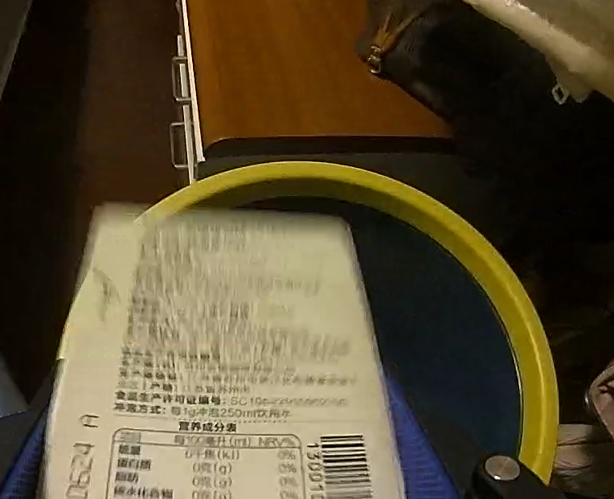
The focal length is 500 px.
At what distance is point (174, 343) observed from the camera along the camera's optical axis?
0.340 ft

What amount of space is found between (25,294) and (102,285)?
1.03 m

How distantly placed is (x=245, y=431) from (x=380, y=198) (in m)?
0.19

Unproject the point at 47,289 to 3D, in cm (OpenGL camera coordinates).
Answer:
(-57.0, -9.1, -98.9)

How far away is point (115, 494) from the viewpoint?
0.08 m

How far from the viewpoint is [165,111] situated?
4.445 feet

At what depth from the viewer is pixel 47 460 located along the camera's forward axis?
0.08 metres

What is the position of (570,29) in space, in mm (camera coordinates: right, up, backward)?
(117, 91, -176)

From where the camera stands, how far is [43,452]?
0.08 metres

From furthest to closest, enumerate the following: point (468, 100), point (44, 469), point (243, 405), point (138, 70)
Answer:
point (138, 70)
point (468, 100)
point (243, 405)
point (44, 469)

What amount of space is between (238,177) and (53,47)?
62.63 inches

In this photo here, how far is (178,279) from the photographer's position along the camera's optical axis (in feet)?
0.38

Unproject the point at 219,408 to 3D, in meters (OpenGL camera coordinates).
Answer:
(-0.017, -0.032, -0.096)

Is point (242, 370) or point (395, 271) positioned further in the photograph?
point (395, 271)

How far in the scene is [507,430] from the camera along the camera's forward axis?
0.23m

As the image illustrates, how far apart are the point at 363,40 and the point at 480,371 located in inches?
16.35

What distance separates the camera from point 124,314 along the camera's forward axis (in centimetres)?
10.6

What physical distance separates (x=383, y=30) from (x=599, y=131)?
0.31 meters

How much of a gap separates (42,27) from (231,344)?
187.3 cm

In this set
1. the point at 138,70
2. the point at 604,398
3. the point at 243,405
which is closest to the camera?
the point at 243,405

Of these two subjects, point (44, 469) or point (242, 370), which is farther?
point (242, 370)

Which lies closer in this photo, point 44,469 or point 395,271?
point 44,469

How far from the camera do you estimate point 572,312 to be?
0.45 m
